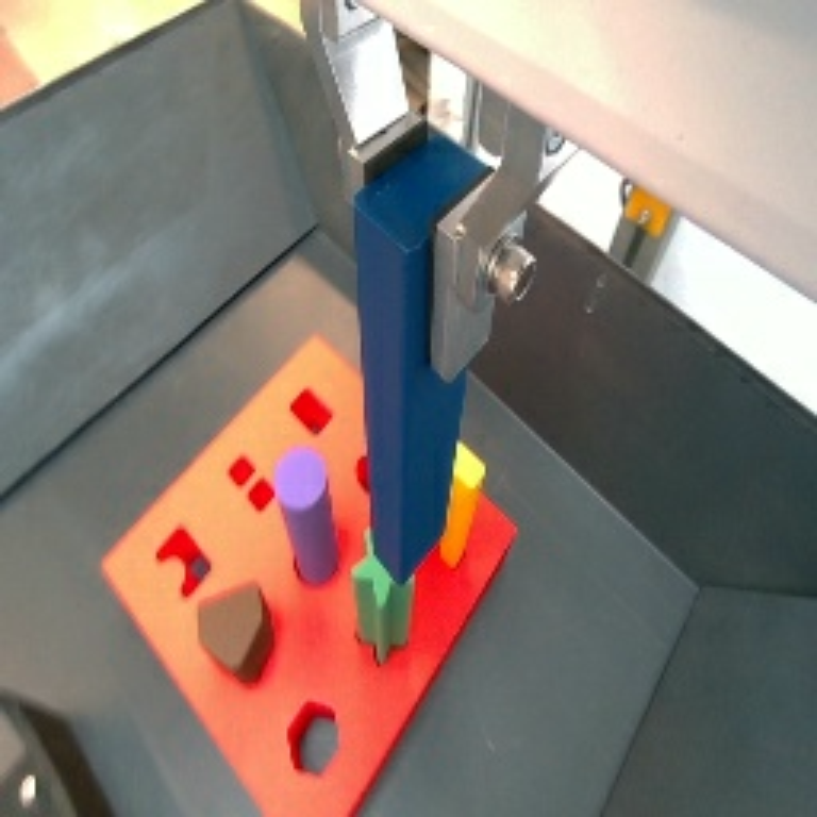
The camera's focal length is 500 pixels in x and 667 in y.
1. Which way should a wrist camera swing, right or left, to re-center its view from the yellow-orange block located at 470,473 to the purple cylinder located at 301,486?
left
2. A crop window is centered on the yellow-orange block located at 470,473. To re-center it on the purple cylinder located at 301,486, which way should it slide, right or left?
left
